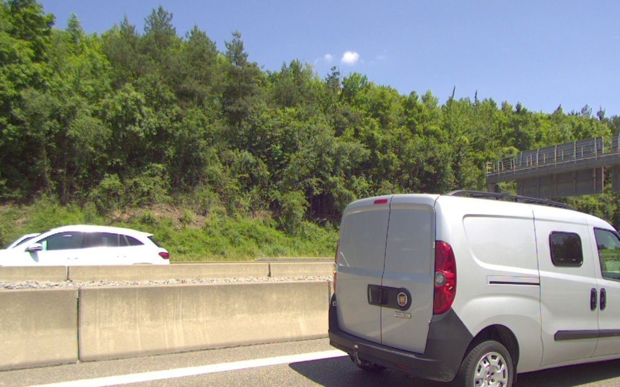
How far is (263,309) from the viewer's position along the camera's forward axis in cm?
676

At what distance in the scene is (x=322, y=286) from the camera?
4.46 meters

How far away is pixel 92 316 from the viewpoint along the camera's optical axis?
565 centimetres

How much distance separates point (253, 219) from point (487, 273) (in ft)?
107

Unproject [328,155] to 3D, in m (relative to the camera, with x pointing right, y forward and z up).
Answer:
(1.48, 40.38, 2.94)

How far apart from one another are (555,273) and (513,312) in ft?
2.36

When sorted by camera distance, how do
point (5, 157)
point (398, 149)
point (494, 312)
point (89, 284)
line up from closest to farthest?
1. point (494, 312)
2. point (89, 284)
3. point (5, 157)
4. point (398, 149)

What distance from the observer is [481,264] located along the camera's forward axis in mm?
4175

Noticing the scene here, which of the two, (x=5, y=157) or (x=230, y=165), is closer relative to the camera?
(x=5, y=157)

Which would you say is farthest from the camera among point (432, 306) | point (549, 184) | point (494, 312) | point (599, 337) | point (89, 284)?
point (549, 184)

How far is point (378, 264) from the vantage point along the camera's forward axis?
386cm

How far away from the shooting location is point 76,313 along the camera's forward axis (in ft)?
18.3

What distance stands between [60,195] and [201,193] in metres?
9.75

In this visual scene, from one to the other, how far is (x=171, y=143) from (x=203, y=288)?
3311 cm

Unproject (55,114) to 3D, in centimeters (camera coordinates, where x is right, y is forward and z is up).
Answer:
(-1905, 3709, 561)

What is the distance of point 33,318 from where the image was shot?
5.33 meters

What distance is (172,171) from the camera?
38145 millimetres

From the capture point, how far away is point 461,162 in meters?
51.3

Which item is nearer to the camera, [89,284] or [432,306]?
[432,306]

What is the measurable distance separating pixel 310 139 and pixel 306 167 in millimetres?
3107

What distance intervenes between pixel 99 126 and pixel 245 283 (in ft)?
94.2

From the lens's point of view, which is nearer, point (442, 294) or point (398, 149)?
point (442, 294)

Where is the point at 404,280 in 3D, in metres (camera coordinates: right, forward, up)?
(0.73, 3.75, -0.64)
